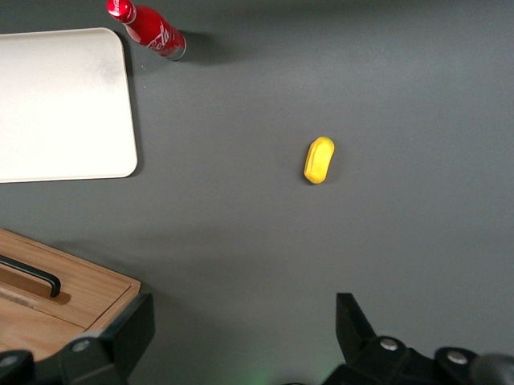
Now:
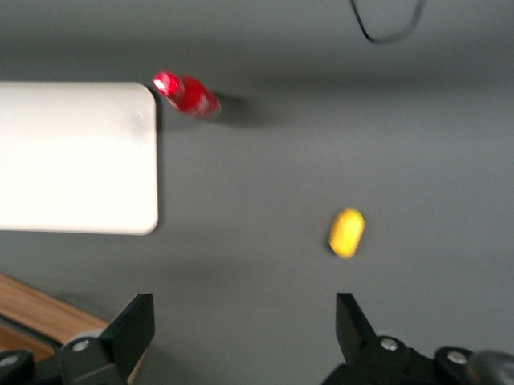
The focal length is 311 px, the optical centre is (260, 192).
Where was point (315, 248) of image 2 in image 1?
[290, 178]
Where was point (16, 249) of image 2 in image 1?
[9, 202]
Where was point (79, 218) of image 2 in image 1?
[64, 167]
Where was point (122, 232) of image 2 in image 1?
[106, 177]
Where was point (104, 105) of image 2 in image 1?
[75, 53]
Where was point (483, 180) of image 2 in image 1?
[451, 98]
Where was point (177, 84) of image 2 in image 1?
[128, 7]
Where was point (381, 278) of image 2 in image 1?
[357, 204]
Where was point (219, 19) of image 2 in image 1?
out of view
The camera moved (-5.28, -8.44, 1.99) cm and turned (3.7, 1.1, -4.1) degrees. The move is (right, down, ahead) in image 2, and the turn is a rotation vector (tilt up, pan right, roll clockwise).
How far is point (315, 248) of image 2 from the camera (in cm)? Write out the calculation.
In image 1: (290, 178)
Lens distortion: small
With the camera's turn undone = (290, 178) rotated by (-3.7, -1.1, 4.1) degrees = (284, 200)
Disparity in y = 200 - 248 = -48 px
Pixels from centre = 200 - 192 = 8 px
Depth = (focal length × move down - pixels from centre × move ahead) / disparity = (311 × (-8.44) - 8 × 1.99) / (-48) = (-2624.84 - 15.92) / (-48) = -2640.76 / (-48) = 55.0 cm
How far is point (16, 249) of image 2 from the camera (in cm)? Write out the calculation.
In image 1: (9, 202)
Lens distortion: small
With the camera's turn undone = (9, 202) rotated by (-3.7, -1.1, 4.1) degrees = (-2, 204)
Disparity in y = 204 - 249 = -45 px
Pixels from centre = 204 - 192 = 12 px
Depth = (focal length × move down - pixels from centre × move ahead) / disparity = (311 × (-8.44) - 12 × 1.99) / (-45) = (-2624.84 - 23.88) / (-45) = -2648.72 / (-45) = 58.9 cm
